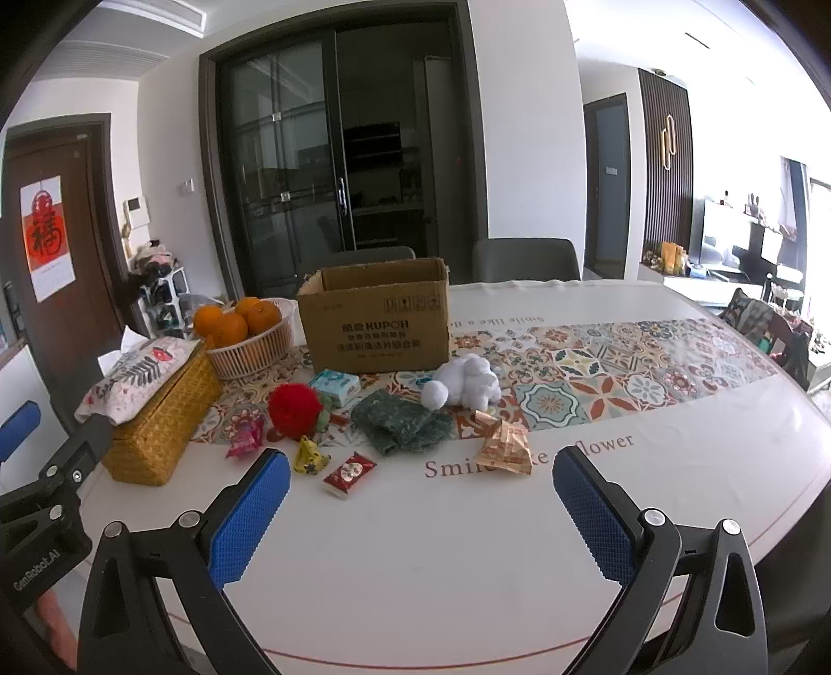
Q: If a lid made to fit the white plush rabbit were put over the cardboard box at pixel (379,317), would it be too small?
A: yes
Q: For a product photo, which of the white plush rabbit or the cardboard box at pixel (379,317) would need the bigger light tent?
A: the cardboard box
